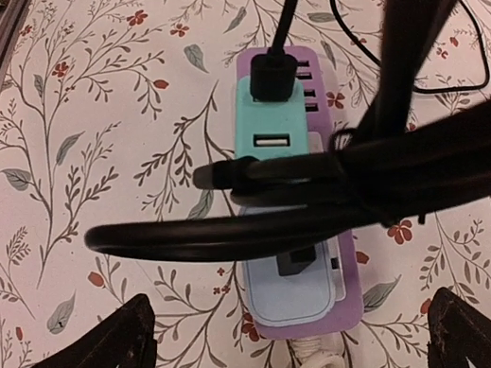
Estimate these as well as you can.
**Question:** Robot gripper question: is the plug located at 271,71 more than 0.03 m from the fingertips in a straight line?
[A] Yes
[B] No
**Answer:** A

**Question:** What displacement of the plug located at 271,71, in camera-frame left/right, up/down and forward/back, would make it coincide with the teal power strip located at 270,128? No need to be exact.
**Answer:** left 0.00 m, down 0.02 m, forward 0.01 m

